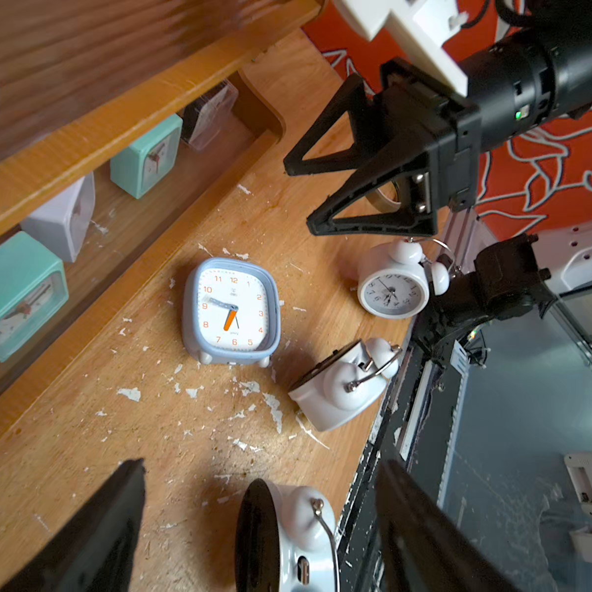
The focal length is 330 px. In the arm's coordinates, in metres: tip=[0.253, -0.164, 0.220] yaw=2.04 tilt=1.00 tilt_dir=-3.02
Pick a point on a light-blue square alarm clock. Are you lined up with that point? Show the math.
Light-blue square alarm clock: at (6, 294)
Where the gripper would land if lowered vertically: (133, 462)
Gap right in the image ≈ -0.096 m
Gap up in the image ≈ 0.082 m
Image right, in the arm's axes = (cos(yaw), sin(yaw)) = (cos(2.04), sin(2.04)) = (-0.452, 0.892)
Image up, in the arm's axes = (-sin(yaw), cos(yaw)) = (-0.892, -0.452)
Move = gap right × image right + gap up × image up = -0.096 × (-0.452, 0.892) + 0.082 × (-0.892, -0.452) = (-0.030, -0.123) m
New position = tip + move = (0.253, -0.164) + (-0.030, -0.123) = (0.223, -0.287) m
Distance to move = √((-0.030)² + (-0.123)²) = 0.127 m
Lined up (within 0.02 m)? 0.127 ≥ 0.02, so no
